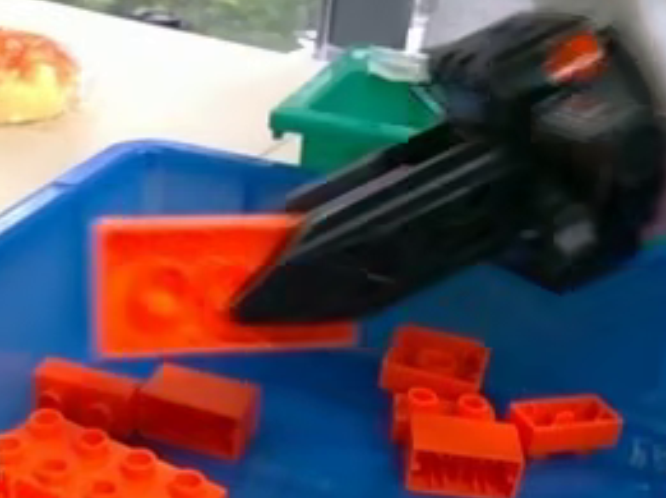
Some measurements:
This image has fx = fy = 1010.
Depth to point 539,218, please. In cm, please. 23.7
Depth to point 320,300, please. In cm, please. 23.7
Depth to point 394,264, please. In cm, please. 23.3
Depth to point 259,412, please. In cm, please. 29.4
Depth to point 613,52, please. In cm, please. 22.9
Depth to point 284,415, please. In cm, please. 29.5
